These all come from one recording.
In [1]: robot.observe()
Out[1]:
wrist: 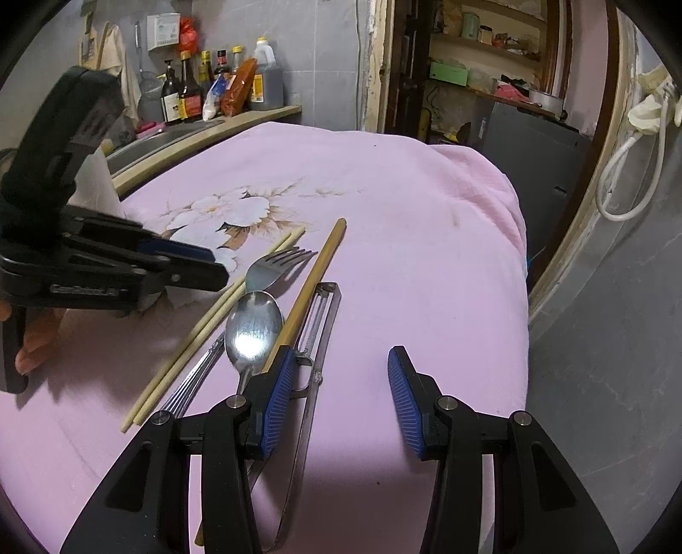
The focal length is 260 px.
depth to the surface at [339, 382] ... 124 millimeters
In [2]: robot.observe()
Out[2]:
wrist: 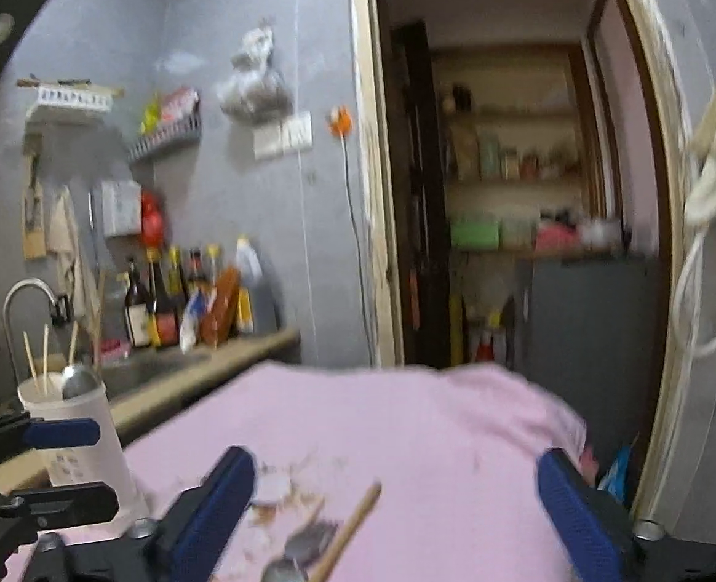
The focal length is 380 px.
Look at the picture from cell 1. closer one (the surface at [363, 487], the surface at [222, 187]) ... the surface at [363, 487]
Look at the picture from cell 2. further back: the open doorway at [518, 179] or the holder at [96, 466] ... the open doorway
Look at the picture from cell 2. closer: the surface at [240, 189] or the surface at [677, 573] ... the surface at [677, 573]
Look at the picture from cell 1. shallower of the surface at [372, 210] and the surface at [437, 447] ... the surface at [437, 447]
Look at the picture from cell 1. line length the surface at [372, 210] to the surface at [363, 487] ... 214 millimeters
